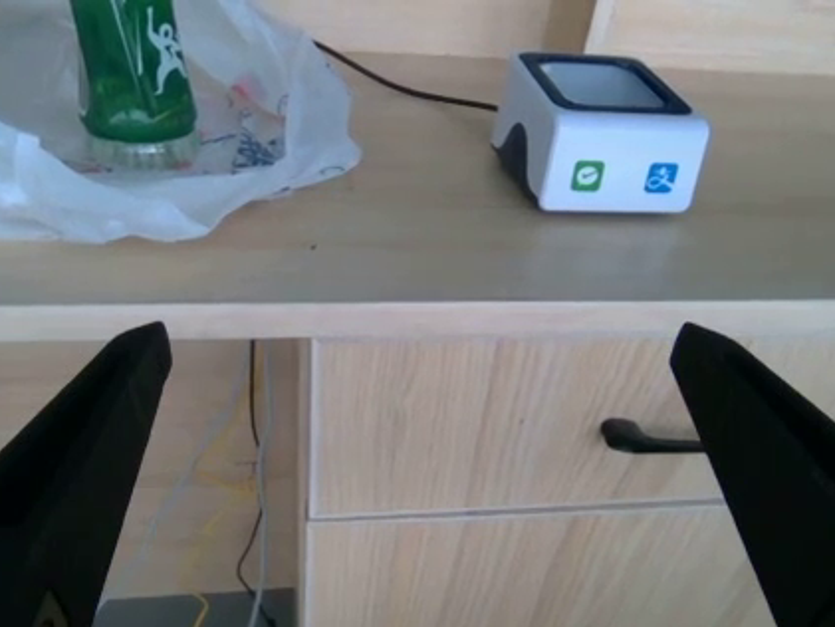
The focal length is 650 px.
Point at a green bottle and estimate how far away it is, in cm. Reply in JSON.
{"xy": [137, 96], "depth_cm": 37.2}
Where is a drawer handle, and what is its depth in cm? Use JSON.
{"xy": [627, 439], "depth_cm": 36.7}
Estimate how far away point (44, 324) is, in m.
0.28
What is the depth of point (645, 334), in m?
0.33
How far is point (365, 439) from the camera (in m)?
0.36
